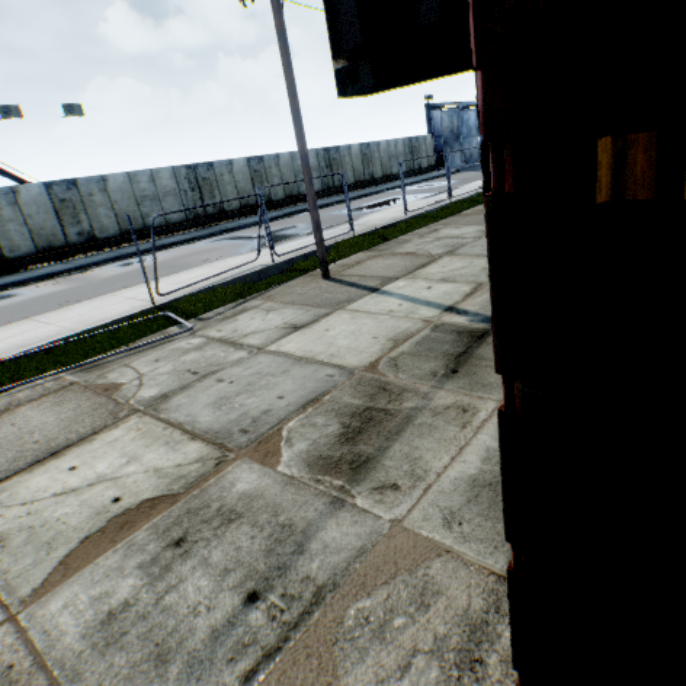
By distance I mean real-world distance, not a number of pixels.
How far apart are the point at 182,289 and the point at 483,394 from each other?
9551 mm

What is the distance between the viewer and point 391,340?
692 centimetres

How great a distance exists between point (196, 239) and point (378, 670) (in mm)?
23114

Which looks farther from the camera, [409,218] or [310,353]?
[409,218]

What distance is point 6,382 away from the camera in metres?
8.16

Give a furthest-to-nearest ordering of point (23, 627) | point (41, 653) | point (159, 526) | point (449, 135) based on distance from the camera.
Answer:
point (449, 135) → point (159, 526) → point (23, 627) → point (41, 653)

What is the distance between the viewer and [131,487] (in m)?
4.69

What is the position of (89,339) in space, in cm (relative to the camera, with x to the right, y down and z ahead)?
(-500, -9, 968)

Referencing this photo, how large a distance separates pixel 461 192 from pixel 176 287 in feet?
54.6

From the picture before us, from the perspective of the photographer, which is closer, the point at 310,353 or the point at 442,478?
the point at 442,478

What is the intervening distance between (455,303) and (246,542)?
18.2 ft

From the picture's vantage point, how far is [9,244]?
809 inches

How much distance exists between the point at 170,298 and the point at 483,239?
8303mm

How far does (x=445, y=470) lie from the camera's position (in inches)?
159

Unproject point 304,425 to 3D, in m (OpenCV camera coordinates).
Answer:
(-0.40, 0.89, 5.17)

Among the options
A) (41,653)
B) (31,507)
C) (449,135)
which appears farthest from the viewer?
(449,135)

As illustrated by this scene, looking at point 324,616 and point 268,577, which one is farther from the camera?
point 268,577

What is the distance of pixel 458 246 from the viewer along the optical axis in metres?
12.1

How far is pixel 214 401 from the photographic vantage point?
19.9 ft

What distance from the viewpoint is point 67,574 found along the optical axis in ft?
12.5

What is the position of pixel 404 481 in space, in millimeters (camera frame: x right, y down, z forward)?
(544, 1184, 4015)

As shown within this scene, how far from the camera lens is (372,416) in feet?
16.6

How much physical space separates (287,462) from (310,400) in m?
1.18
